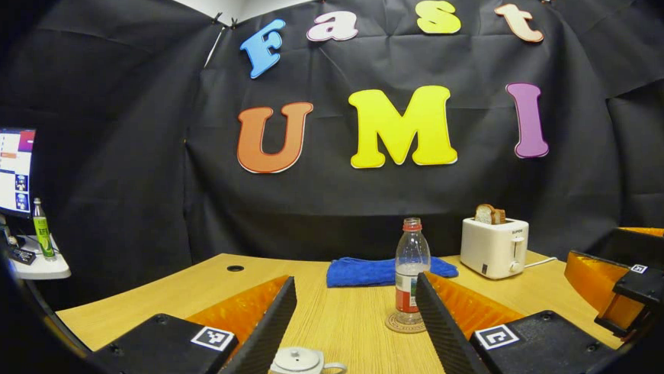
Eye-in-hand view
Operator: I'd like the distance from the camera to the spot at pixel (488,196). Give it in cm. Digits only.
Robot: 65.2
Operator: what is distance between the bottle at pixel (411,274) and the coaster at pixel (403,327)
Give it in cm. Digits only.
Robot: 11.5
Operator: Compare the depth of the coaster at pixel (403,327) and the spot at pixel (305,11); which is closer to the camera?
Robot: coaster at pixel (403,327)
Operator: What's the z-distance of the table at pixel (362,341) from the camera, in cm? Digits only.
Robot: 30.5
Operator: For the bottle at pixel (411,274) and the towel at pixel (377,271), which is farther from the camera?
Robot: towel
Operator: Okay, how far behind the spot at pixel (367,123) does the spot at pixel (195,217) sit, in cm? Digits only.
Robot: 12.2
